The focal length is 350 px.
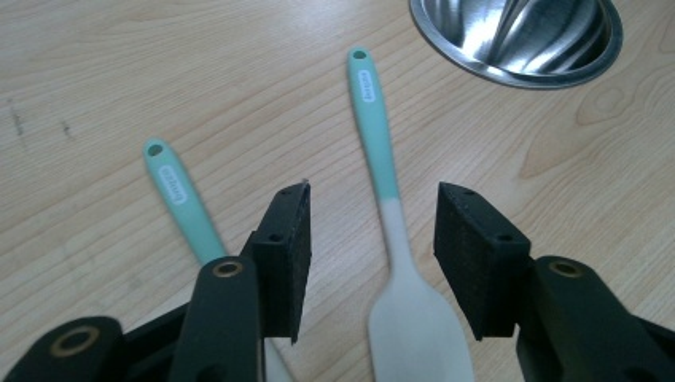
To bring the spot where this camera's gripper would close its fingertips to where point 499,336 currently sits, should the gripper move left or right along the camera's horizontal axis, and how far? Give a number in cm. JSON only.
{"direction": "right", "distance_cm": 2.6}

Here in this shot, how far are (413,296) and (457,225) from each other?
0.250 feet

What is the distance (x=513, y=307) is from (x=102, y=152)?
203 millimetres

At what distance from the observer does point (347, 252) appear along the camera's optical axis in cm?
16.4

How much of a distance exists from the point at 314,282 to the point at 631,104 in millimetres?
220

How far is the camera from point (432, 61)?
220mm

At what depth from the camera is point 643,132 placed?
0.201 m

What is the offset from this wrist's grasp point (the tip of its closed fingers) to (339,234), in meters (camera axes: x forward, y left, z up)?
(0.054, 0.009, -0.014)

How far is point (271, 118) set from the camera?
0.645 ft

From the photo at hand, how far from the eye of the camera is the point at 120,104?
198 mm

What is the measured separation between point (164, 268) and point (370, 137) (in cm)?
11.9

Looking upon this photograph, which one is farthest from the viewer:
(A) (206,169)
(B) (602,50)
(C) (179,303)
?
(B) (602,50)

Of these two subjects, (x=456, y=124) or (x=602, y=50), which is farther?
(x=602, y=50)

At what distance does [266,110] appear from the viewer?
0.199 metres

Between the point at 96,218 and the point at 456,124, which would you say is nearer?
the point at 96,218

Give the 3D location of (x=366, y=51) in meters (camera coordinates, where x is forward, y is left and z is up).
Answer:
(0.213, -0.018, 0.086)

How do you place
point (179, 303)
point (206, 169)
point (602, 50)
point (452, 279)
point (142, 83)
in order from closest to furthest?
point (452, 279)
point (179, 303)
point (206, 169)
point (142, 83)
point (602, 50)

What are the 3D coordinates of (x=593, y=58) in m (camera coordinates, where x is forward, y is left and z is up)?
(0.222, -0.165, 0.086)

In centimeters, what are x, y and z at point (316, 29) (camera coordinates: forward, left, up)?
(23.0, 1.5, 10.8)

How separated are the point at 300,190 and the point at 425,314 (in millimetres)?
90

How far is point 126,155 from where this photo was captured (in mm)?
183

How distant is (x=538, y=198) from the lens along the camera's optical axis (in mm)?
180

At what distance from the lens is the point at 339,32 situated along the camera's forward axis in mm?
229

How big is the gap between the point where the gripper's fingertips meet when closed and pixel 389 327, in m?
0.064

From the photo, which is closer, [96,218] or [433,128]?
[96,218]

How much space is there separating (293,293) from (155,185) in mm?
133

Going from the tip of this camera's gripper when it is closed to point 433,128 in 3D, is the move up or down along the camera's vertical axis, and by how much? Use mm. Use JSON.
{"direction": "up", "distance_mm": 43}
